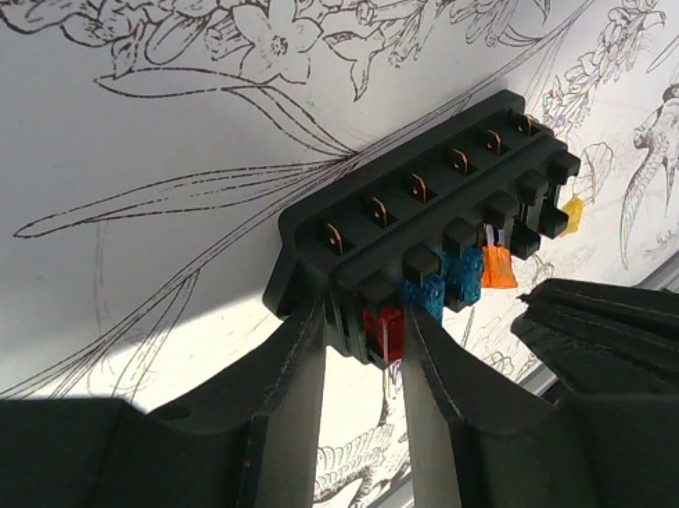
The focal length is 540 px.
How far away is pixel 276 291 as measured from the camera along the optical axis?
0.152 metres

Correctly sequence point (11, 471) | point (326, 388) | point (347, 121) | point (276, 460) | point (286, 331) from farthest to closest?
point (326, 388) → point (347, 121) → point (286, 331) → point (276, 460) → point (11, 471)

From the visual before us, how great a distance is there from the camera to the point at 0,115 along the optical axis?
9.3 centimetres

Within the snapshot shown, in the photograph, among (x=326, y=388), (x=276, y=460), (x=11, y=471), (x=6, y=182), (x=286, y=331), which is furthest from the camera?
(x=326, y=388)

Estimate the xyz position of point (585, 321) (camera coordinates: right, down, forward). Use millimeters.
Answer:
(60, 17, 129)

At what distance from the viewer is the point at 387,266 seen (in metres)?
0.139

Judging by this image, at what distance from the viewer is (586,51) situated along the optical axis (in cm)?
20.0

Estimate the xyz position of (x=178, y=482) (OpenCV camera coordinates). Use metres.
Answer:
(-0.014, 0.019, 0.047)

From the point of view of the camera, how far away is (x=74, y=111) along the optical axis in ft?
0.326

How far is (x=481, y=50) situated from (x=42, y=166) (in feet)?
0.405

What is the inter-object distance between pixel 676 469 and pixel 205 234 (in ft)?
0.376

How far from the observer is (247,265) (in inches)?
5.72

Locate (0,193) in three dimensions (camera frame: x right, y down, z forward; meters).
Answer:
(-0.060, -0.011, 0.099)

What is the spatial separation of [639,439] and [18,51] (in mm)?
101

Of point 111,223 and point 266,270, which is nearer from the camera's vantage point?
point 111,223

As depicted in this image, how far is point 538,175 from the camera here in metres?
0.161

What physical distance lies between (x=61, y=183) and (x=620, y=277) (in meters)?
0.384

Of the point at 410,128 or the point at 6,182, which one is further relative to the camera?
the point at 410,128

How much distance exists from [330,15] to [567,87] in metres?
0.122

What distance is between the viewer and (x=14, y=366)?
0.118 m

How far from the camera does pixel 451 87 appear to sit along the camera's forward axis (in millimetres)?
161

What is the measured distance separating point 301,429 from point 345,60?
0.282 feet

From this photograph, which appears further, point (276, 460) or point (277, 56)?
point (277, 56)
